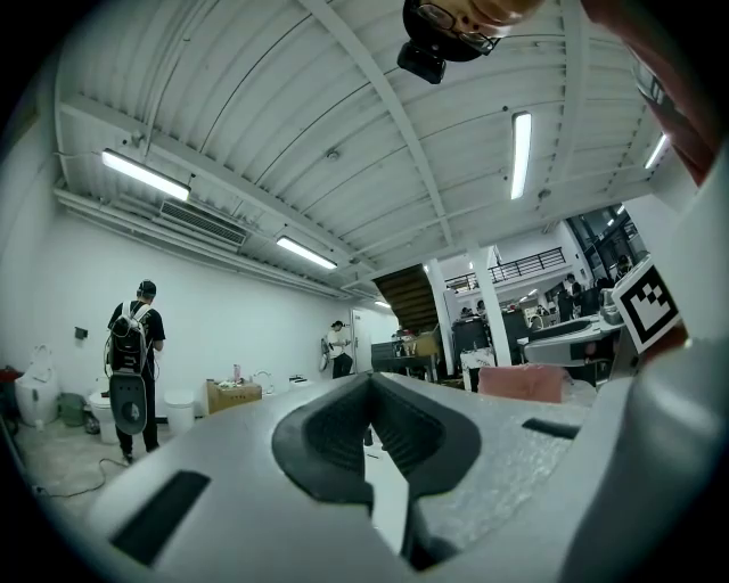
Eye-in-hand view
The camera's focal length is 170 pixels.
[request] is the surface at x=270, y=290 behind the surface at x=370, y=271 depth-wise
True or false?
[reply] false
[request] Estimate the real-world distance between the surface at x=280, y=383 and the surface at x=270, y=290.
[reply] Somewhere around 1.89 m.
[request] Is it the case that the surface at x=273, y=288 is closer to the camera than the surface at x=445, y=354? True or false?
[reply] false
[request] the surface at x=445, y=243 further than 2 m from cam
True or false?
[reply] true
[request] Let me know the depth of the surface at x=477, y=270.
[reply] I'd estimate 2.79 m.
